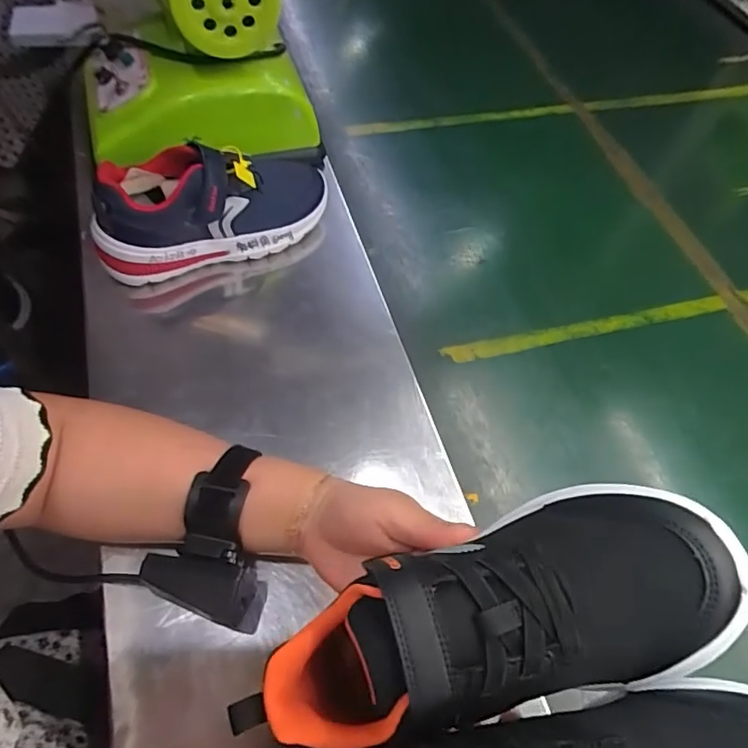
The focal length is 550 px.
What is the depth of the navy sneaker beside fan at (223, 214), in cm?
49.5
